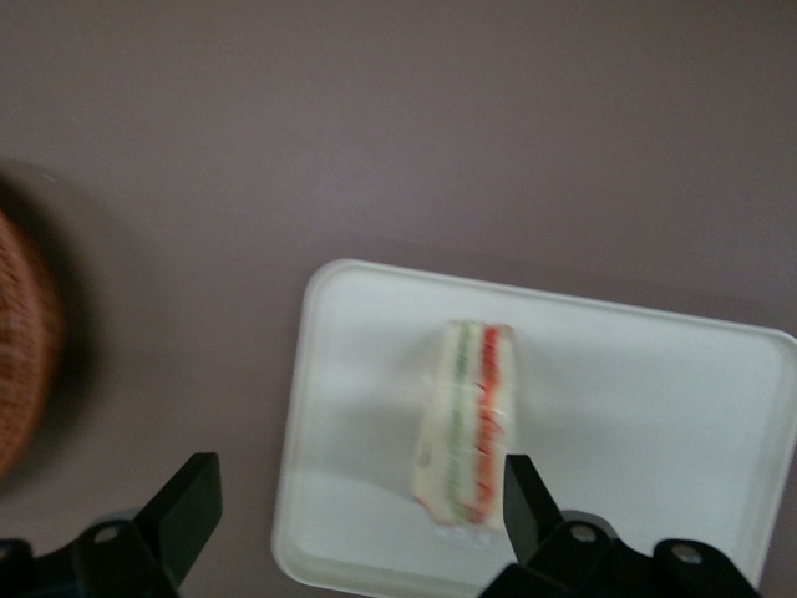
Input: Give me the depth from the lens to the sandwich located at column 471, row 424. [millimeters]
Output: about 317 millimeters
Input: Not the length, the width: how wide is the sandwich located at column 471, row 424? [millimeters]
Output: about 64 millimeters
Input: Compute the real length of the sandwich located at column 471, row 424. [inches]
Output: about 5.7 inches
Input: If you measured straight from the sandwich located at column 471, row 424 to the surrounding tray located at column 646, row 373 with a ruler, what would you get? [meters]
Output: about 0.151 meters
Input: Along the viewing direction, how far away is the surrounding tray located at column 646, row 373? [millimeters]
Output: about 365 millimeters
